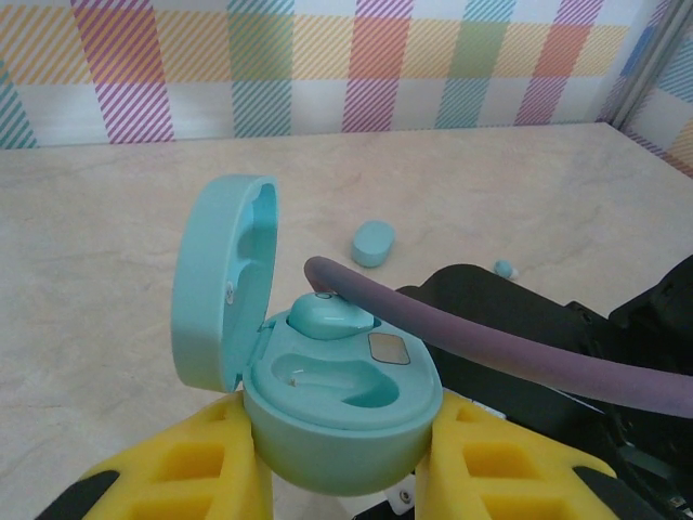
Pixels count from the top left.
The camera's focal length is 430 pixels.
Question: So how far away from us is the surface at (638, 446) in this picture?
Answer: Around 4.5 inches.

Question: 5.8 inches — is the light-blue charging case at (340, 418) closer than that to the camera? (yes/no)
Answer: yes

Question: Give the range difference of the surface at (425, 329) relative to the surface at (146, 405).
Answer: -9.5 inches.

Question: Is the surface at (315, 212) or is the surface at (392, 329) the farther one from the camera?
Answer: The surface at (315, 212) is more distant.

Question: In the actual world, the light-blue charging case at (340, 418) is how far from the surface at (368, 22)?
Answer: My estimate is 25.7 inches.

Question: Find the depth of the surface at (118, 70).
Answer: That's 21.4 inches.

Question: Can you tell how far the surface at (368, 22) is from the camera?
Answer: 23.8 inches.

